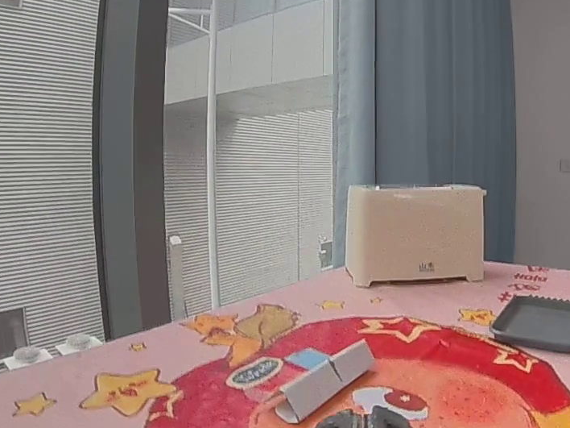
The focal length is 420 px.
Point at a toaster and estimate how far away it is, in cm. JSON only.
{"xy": [414, 232], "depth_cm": 69.1}
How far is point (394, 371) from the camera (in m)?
0.394
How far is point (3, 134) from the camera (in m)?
0.644
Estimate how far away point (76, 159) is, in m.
0.772
